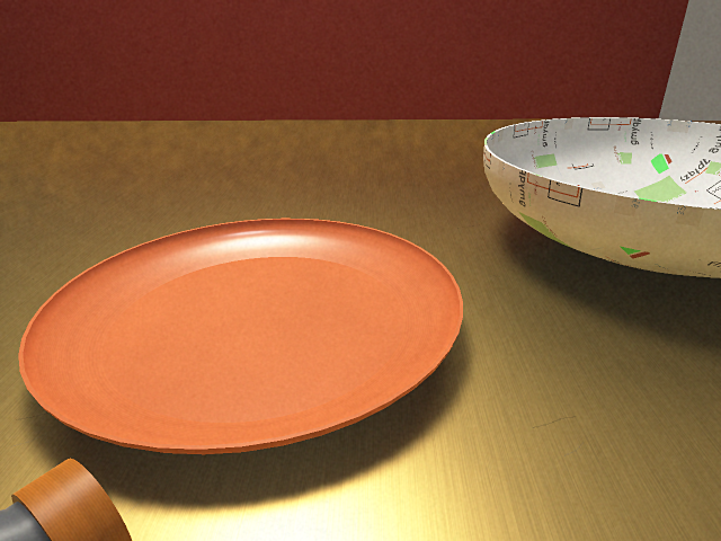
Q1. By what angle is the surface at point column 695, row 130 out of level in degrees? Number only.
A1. 87

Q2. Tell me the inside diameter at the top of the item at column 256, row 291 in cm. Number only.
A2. 20

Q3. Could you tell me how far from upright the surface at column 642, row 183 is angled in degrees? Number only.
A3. 62

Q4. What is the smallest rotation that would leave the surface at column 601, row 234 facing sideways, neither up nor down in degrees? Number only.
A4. 27

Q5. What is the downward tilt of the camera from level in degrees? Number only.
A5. 27

